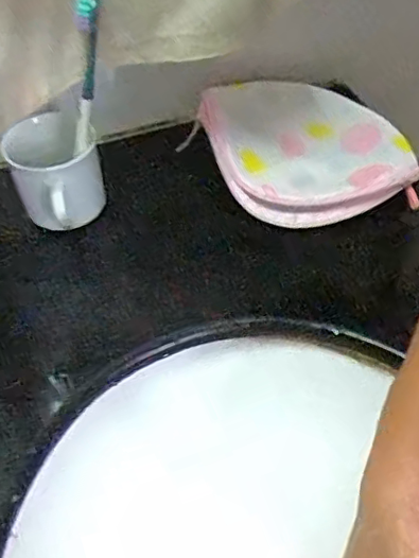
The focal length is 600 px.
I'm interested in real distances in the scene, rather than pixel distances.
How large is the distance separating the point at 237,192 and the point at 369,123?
0.160m

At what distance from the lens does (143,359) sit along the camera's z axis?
0.460 m

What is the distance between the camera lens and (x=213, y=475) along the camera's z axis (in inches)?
19.50

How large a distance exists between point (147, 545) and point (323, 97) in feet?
1.474

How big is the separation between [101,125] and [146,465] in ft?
1.103

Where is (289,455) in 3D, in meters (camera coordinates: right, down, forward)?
(0.065, 0.144, 0.490)

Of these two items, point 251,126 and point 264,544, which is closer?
point 264,544

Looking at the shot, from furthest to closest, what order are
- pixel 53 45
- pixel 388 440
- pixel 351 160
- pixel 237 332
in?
pixel 351 160, pixel 237 332, pixel 53 45, pixel 388 440

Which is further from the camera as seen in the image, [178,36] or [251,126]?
[251,126]

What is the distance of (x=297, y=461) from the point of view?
1.607 feet

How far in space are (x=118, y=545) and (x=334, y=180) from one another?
35.7 centimetres

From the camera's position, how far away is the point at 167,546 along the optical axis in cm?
48.7

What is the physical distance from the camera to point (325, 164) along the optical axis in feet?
1.799

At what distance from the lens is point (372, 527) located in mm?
343

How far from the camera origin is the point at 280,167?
0.549 meters

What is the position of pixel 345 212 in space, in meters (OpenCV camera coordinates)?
(0.118, -0.058, 0.525)

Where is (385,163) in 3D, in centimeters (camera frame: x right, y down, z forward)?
(15.7, -10.3, 53.8)

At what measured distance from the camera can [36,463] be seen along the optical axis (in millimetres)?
407

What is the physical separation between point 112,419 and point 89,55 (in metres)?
0.284

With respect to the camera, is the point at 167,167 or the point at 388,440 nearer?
the point at 388,440

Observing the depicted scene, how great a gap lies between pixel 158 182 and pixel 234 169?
85 millimetres

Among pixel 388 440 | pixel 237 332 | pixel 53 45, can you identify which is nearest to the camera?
pixel 388 440

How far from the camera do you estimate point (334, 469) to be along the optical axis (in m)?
0.484
